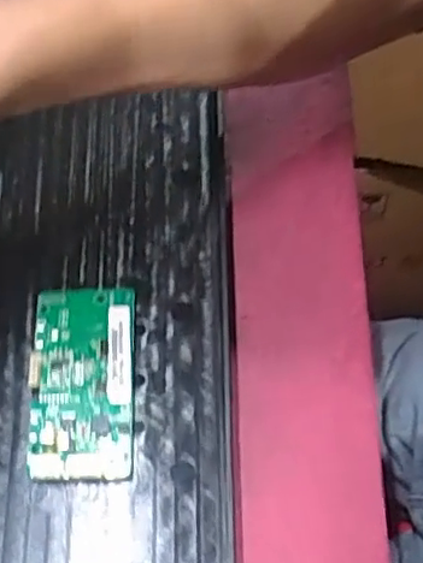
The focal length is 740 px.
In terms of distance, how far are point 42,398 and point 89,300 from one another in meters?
0.06

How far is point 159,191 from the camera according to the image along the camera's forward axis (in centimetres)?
40.6

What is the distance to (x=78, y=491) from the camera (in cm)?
31.4

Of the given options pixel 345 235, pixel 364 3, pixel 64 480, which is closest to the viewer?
pixel 64 480

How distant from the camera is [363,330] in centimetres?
35.7

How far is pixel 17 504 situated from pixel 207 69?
0.20m

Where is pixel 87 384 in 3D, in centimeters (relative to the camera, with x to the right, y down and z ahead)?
(-5.8, 4.8, 34.0)

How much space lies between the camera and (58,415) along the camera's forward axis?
0.33 m

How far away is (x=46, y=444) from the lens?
31.8 cm

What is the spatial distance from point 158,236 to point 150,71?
0.09 meters

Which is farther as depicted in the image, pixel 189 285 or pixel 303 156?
pixel 303 156

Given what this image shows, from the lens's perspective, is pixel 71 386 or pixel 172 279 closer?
pixel 71 386

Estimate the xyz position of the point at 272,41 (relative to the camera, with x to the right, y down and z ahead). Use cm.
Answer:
(2.4, -9.8, 34.0)

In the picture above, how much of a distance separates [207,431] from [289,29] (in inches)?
6.83

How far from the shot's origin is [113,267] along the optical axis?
37.9 cm

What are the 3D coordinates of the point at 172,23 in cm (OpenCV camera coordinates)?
(-1.6, -9.7, 30.8)

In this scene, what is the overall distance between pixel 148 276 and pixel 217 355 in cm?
5.5

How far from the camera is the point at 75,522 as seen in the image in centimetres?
30.8

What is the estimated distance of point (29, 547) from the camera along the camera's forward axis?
30.2 centimetres

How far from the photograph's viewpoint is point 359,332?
1.169 ft

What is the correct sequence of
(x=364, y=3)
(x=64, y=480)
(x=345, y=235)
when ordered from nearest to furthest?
(x=64, y=480) → (x=364, y=3) → (x=345, y=235)

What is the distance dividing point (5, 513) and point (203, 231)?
17.2cm

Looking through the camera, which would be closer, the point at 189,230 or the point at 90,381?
the point at 90,381
